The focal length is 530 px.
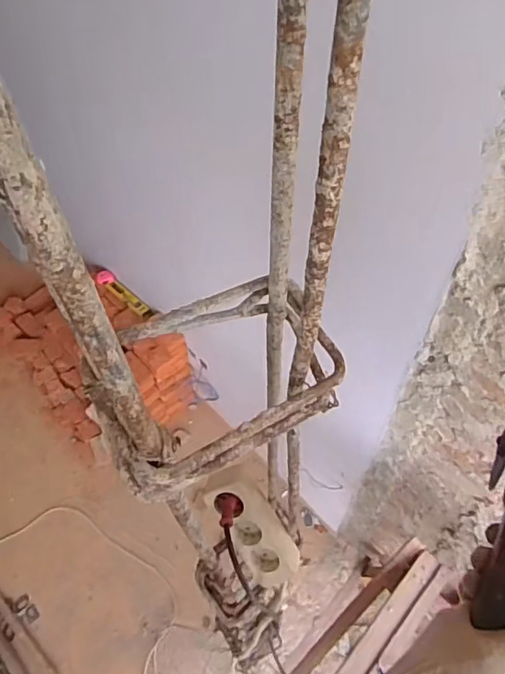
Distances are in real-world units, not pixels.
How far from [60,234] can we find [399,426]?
150.0 centimetres

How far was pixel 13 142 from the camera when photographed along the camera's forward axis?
4.60 inches

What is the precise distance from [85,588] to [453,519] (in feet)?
5.307

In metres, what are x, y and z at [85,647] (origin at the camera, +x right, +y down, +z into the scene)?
(-0.670, 1.231, 2.285)

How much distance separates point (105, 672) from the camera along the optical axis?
88.16 inches

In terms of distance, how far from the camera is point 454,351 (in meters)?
1.158

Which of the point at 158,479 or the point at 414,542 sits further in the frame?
the point at 414,542

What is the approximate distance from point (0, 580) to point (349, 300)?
191.8 centimetres

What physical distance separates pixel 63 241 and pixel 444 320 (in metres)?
1.073

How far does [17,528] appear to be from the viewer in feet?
8.403

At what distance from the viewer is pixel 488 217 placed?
2.909 feet

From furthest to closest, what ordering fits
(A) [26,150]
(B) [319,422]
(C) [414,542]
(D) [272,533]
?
(B) [319,422], (C) [414,542], (D) [272,533], (A) [26,150]

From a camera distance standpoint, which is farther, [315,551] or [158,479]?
[315,551]

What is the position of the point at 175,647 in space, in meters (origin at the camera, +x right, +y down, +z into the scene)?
(-0.315, 1.247, 2.314)

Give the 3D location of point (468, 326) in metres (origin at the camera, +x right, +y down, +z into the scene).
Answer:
(0.438, -0.024, 1.080)

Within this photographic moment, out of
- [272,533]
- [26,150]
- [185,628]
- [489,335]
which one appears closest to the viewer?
[26,150]

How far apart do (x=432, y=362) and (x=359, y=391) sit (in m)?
0.760

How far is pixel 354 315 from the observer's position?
178.0cm

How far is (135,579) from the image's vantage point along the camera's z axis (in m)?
2.451

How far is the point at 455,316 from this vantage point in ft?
3.557

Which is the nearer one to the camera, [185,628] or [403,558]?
[403,558]

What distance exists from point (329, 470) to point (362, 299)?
0.777 metres

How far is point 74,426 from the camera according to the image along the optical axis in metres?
2.800
